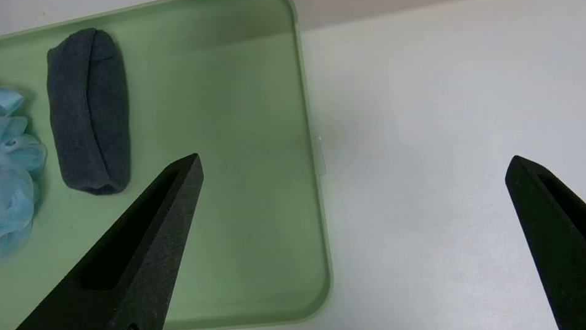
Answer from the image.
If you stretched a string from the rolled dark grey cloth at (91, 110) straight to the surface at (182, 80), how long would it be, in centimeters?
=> 7.4
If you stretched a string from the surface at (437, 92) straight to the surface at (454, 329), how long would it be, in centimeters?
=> 18.1
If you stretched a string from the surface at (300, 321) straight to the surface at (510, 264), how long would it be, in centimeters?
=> 16.7
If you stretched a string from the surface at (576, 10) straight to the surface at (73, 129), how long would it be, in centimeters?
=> 38.0
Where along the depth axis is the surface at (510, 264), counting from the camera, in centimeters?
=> 28.5
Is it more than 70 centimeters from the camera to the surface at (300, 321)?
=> No.
